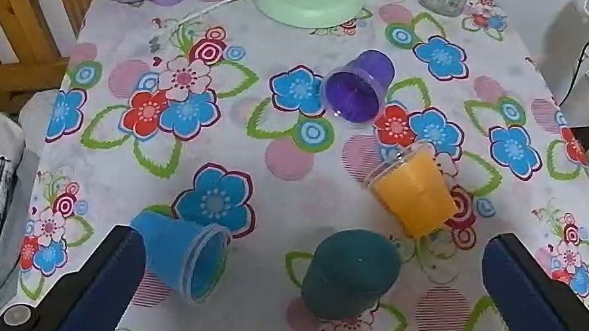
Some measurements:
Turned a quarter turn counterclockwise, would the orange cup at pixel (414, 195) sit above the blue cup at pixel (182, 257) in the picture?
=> Yes
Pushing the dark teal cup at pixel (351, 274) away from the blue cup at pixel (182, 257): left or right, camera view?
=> Right
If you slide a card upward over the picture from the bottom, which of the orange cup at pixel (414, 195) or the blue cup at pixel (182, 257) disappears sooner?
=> The blue cup
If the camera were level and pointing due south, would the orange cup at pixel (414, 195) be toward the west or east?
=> West
